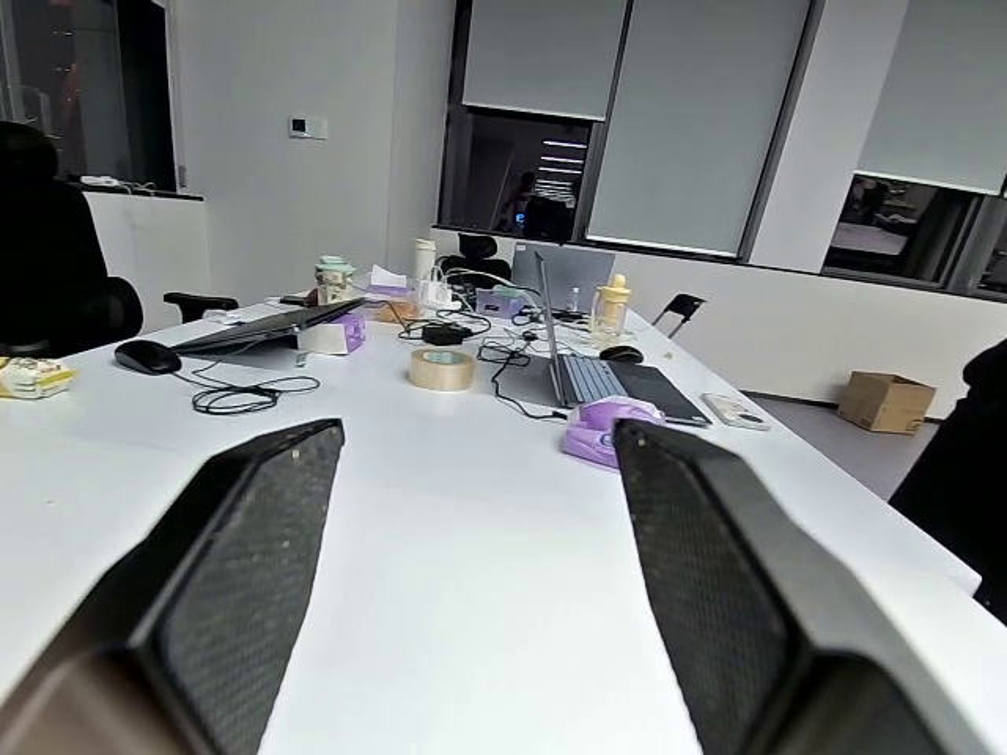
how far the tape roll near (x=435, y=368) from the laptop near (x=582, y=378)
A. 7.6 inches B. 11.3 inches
B
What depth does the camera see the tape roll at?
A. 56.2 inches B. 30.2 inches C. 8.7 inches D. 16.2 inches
B
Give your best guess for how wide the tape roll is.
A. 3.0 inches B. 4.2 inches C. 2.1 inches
B
